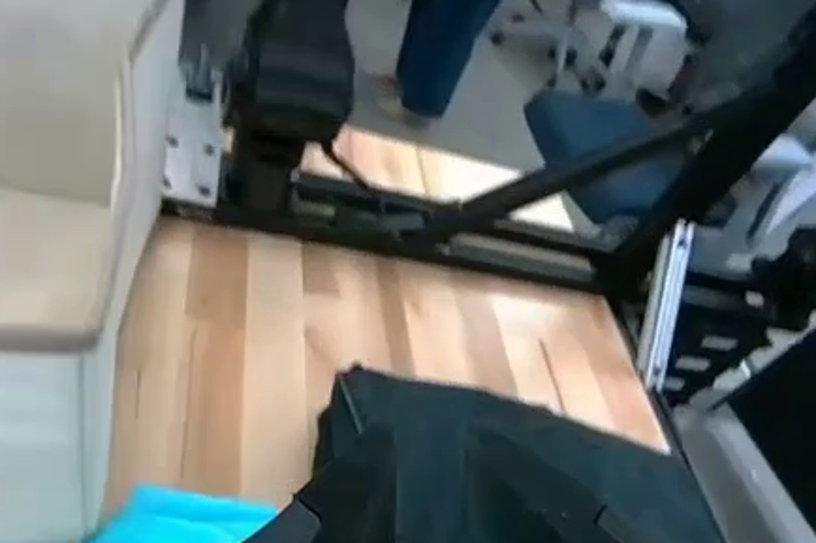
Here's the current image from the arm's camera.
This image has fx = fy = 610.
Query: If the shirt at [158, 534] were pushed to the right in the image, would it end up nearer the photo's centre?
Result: Yes
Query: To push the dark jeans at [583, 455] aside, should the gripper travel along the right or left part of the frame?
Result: Right
